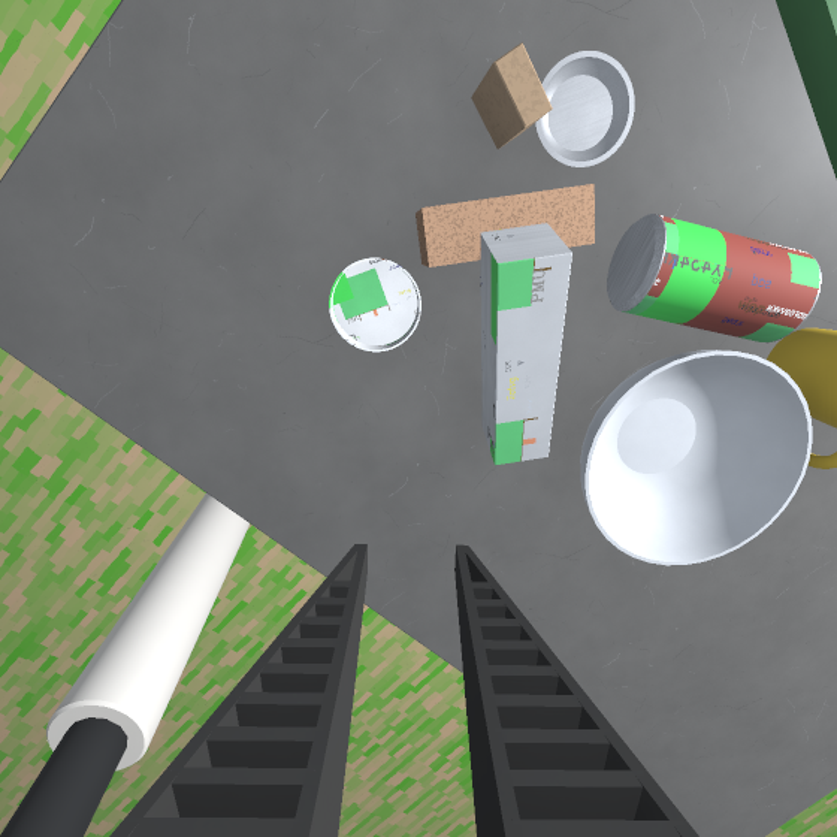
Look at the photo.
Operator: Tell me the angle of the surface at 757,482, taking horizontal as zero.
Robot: roughly 65 deg
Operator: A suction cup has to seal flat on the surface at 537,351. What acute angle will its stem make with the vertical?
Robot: roughly 23 deg
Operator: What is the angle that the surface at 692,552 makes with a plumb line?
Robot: roughly 11 deg
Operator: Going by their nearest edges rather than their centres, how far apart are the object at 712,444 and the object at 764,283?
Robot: roughly 1.4 cm
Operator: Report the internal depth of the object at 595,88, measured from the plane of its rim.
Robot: roughly 0.8 cm
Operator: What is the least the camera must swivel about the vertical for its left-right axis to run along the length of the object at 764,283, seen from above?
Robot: roughly 12 deg
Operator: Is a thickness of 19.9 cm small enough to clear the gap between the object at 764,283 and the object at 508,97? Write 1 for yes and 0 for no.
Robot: 0
